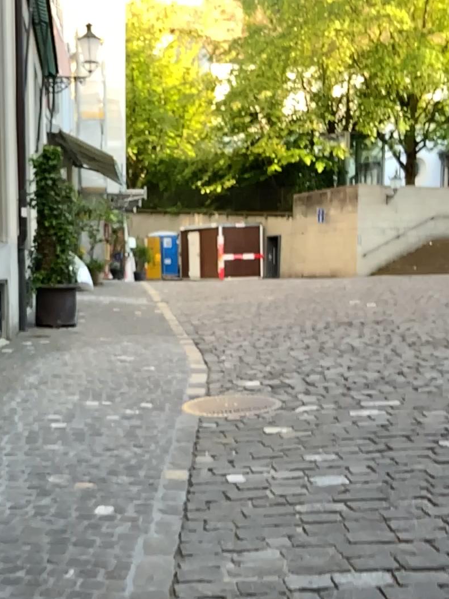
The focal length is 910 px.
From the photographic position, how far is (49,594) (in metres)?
3.17

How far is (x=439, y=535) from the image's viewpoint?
379 centimetres

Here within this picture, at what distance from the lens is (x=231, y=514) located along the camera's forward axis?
4.04 metres

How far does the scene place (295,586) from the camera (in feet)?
10.8

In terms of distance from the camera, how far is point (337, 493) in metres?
4.31
